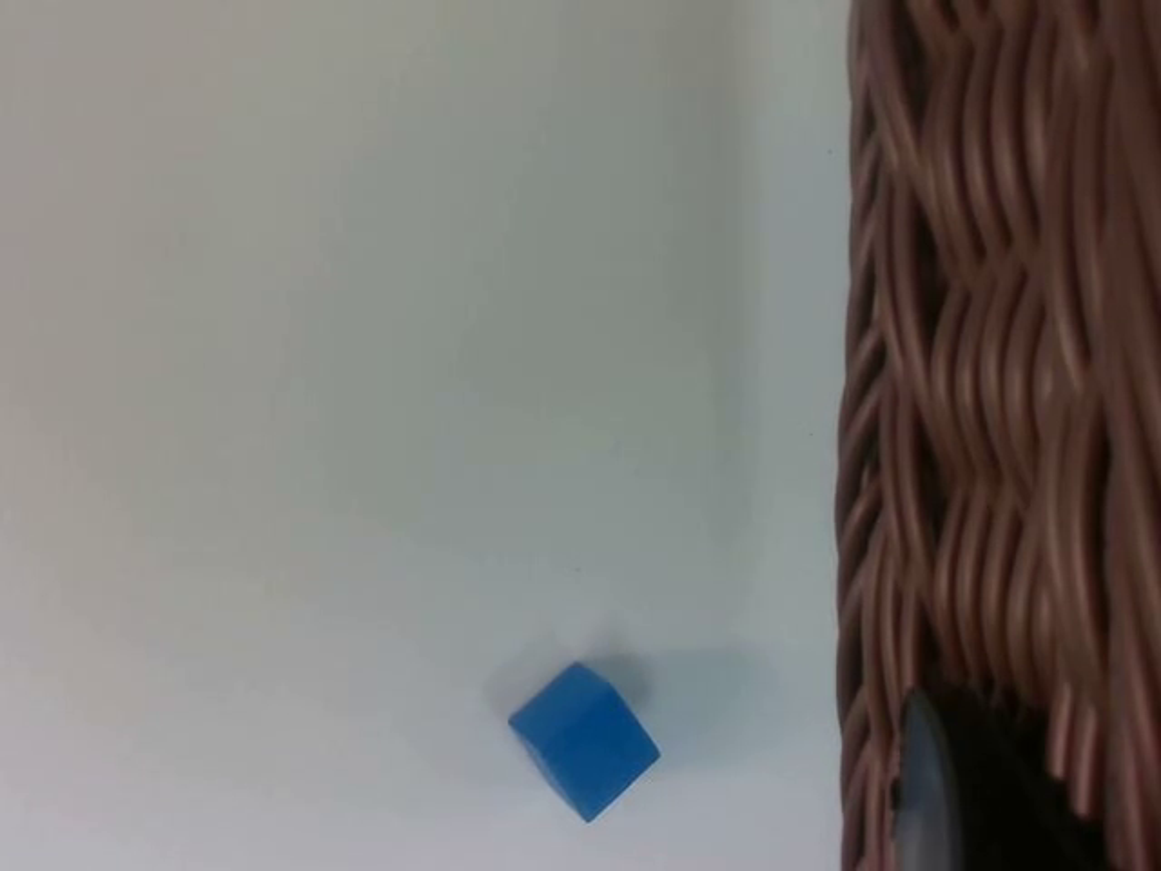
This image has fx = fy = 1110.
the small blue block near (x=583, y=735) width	0.04 m.
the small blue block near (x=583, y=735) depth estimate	0.33 m.
